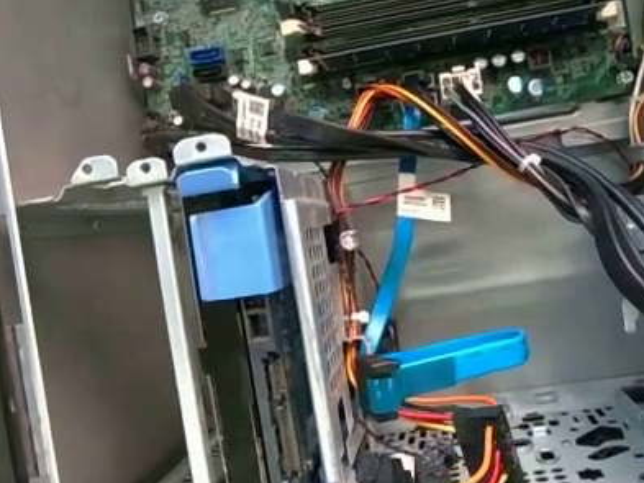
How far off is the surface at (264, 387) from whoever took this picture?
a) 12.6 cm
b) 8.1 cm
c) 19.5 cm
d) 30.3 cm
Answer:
c)
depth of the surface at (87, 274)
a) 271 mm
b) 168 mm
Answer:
a)
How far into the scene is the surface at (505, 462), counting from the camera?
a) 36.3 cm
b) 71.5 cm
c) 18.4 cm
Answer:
c)
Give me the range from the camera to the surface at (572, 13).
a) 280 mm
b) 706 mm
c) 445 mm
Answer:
a)
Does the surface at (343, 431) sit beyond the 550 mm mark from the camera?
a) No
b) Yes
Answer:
a)
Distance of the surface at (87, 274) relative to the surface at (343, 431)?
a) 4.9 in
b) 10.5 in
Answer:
a)
